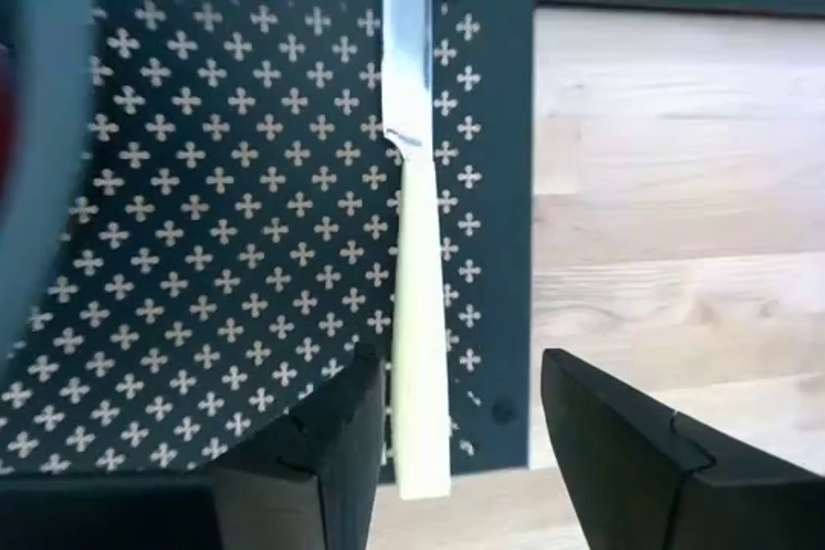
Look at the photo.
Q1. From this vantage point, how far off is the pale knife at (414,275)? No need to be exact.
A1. Approximately 0.16 m

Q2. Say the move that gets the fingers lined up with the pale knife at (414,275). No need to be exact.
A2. Left: 0.01 m and up: 0.00 m

